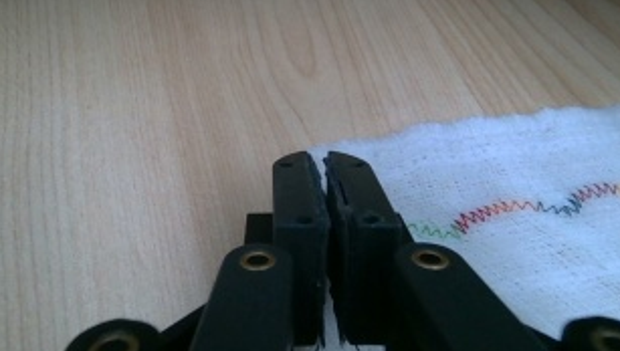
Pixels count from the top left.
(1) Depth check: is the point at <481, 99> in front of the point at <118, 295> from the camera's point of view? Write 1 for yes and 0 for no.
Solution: 0
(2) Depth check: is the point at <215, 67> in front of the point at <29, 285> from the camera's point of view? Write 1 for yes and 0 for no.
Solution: 0
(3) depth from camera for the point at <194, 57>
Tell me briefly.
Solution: Depth: 0.132 m.
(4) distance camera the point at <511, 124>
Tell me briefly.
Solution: The camera is 0.137 m from the point at <511, 124>.
